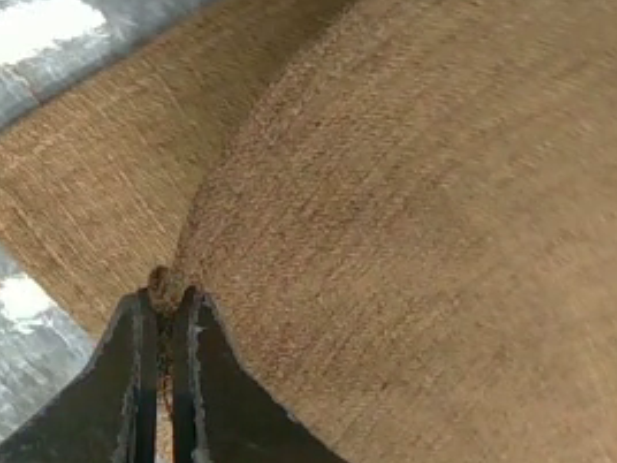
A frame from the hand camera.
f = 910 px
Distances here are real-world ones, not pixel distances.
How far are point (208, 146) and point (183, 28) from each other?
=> 1.1 inches
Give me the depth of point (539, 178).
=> 8.3 inches
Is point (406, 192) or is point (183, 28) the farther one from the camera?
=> point (406, 192)
